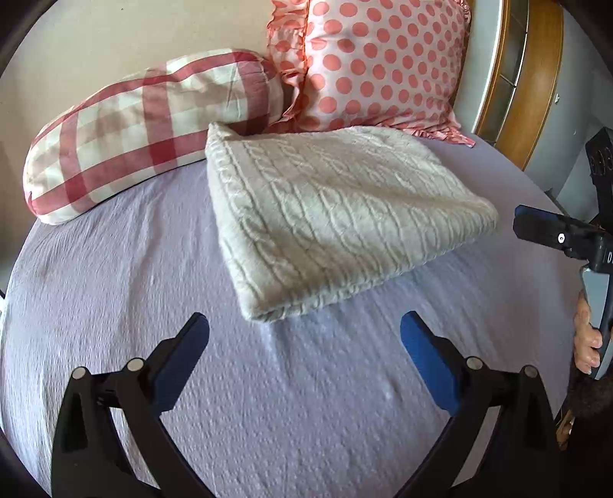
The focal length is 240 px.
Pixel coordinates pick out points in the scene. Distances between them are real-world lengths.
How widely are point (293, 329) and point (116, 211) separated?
27.5 cm

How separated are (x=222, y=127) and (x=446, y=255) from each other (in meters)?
0.30

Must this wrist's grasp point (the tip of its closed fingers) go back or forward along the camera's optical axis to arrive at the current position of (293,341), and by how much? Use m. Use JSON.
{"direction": "forward", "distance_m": 0.033}

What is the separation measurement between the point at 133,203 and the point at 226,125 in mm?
162

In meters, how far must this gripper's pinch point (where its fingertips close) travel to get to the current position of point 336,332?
0.05

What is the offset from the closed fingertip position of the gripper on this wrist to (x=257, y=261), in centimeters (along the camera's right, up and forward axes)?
(-3.0, 3.0, 2.0)

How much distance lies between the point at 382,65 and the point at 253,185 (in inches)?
13.18

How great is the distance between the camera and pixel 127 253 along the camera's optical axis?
0.20m

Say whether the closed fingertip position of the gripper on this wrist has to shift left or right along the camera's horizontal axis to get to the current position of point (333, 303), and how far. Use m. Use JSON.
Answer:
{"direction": "right", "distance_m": 0.023}

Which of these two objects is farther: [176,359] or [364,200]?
[364,200]

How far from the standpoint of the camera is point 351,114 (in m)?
0.34

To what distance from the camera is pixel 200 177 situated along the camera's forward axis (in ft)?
0.92

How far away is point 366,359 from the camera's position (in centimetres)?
15.6

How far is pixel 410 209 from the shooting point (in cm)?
16.8

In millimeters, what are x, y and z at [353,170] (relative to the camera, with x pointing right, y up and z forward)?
(43, 73, 198)

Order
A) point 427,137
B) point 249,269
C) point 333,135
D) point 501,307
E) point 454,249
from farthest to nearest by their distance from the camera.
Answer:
point 427,137 → point 333,135 → point 454,249 → point 501,307 → point 249,269

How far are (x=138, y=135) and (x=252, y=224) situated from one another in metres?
0.22

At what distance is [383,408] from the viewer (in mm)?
131

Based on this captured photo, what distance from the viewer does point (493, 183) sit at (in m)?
0.35

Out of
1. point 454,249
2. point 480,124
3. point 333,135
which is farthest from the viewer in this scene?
point 480,124

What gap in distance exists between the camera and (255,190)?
0.546 feet

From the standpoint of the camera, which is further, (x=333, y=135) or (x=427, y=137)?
(x=427, y=137)

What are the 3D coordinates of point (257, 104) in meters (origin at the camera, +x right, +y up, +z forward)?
(-0.064, 0.201, 0.270)

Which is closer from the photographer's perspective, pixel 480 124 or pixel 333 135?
pixel 333 135

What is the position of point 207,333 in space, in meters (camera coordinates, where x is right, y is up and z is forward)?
(-0.053, -0.044, 0.116)

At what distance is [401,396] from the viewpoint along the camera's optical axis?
13.6 centimetres

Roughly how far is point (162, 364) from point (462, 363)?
0.363ft
